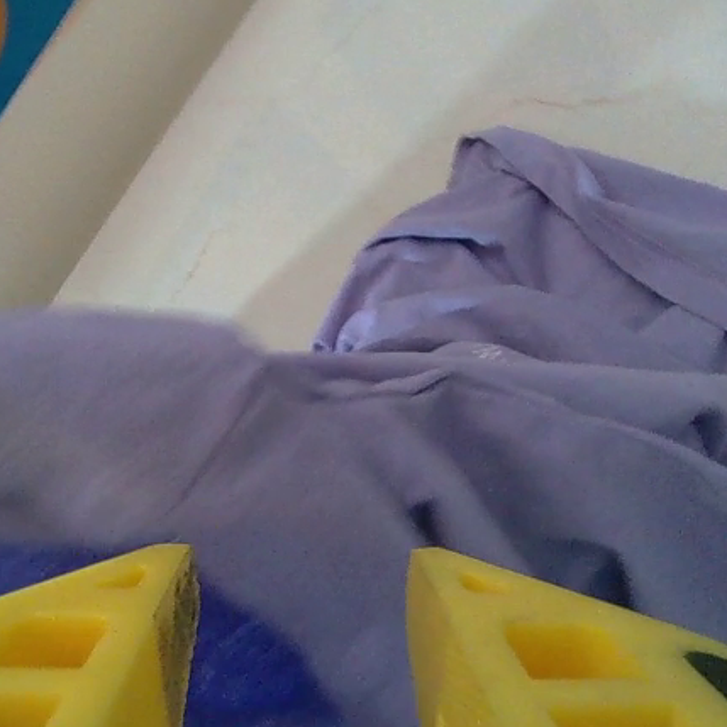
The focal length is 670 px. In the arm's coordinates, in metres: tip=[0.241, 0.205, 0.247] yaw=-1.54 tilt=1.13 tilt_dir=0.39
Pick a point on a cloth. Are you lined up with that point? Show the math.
Cloth: at (573, 390)
Where the gripper would land if lowered vertically: (667, 682)
Error right in the picture ≈ 0.012 m (as if seen from straight overhead; perspective puts the point's pixel left of the landing spot)
Error up in the picture ≈ 0.080 m
Picture right, in the arm's axes = (cos(yaw), sin(yaw)) = (cos(-1.54), sin(-1.54)) = (0.031, -1.000)
Picture up, in the arm's axes = (-sin(yaw), cos(yaw)) = (1.000, 0.031)
Move = error right × picture right + error up × picture up = 0.012 × (0.031, -1.000) + 0.080 × (1.000, 0.031) = (0.080, -0.010) m
New position = tip + move = (0.241, 0.205) + (0.080, -0.010) = (0.321, 0.195) m
Distance to move = √(0.080² + (-0.010)²) = 0.081 m
Lined up (within 0.02 m)? 0.081 ≥ 0.02, so no
